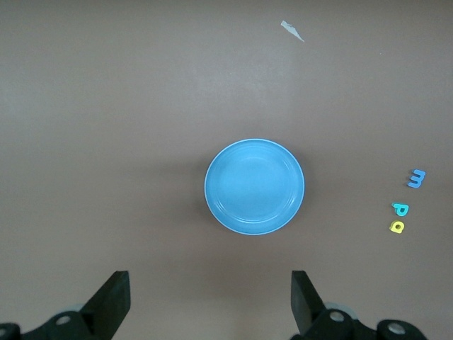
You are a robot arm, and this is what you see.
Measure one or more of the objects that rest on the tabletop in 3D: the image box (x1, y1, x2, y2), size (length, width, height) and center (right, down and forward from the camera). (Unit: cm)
1. blue plate: [205, 139, 304, 235], [19.2, 18.9, 2.0], [5.6, 3.5, 55.5] cm

